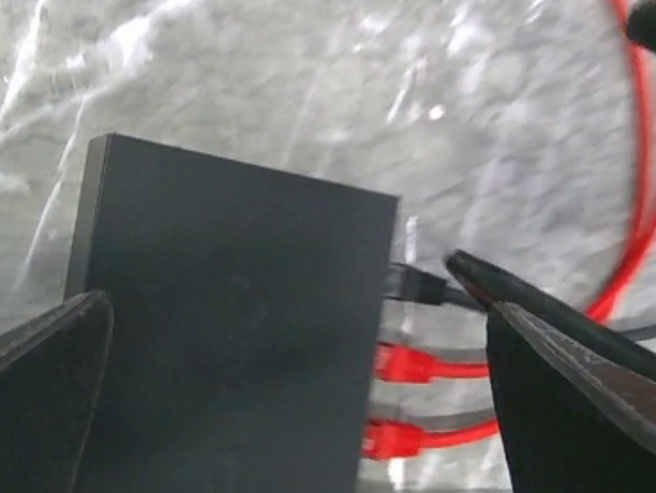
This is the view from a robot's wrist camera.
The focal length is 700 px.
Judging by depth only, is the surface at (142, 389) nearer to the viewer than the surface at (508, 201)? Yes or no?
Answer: yes
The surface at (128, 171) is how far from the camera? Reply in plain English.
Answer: The camera is separated from the surface at (128, 171) by 7 in.
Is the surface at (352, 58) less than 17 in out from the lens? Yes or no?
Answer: yes
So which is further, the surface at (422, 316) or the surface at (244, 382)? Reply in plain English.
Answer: Of the surface at (422, 316) and the surface at (244, 382), the more distant from the viewpoint is the surface at (422, 316).
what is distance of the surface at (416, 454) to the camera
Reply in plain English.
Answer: The surface at (416, 454) is at a depth of 10 in.
